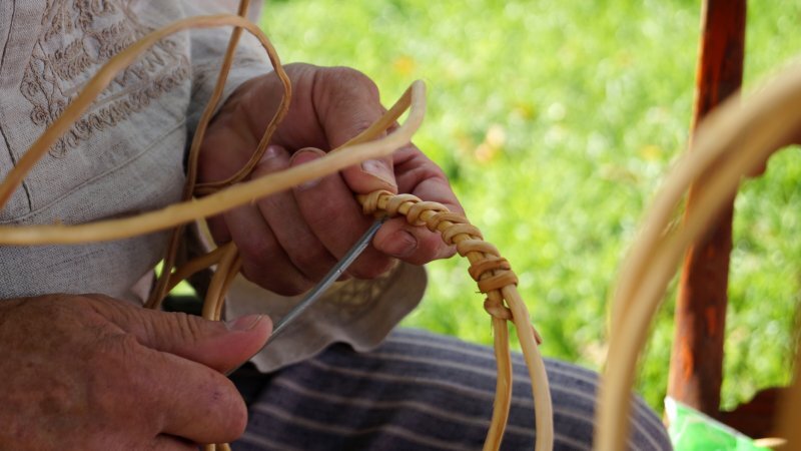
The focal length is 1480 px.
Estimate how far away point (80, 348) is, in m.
0.59
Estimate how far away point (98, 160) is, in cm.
67.7
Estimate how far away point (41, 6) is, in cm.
65.1
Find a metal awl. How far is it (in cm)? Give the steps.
Pixel: (322, 284)
Opposite edges: (228, 374), (384, 217)
Size in pixels = √((384 − 228)² + (374 − 217)²) = 221 px
Physical size ≈ 9.5 cm
Distance from the camera = focal length × physical size ÷ size in pixels = 1480 × 9.5 ÷ 221 = 63.6 cm
